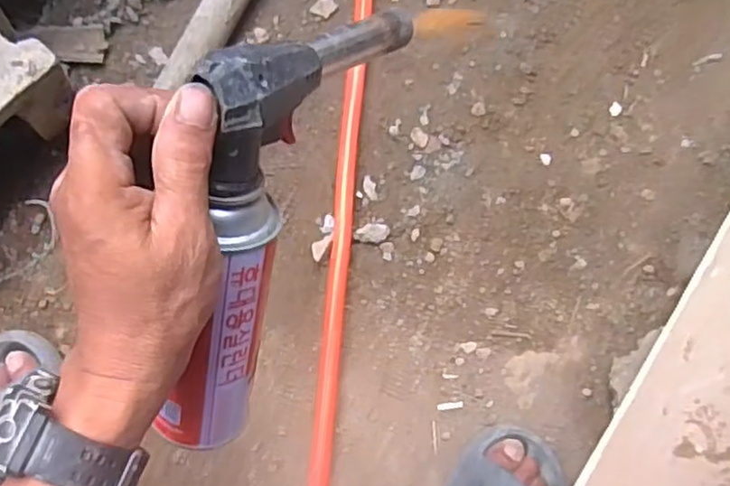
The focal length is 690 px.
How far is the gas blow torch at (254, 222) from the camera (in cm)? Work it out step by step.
Edges: (383, 12), (190, 449)
True span ≈ 26.2 cm
Span in pixels = √((383 - 190)² + (449 - 12)²) = 478 px
Depth = focal length · true span / span in pixels = 690 · 26.2 / 478 = 37.8 cm
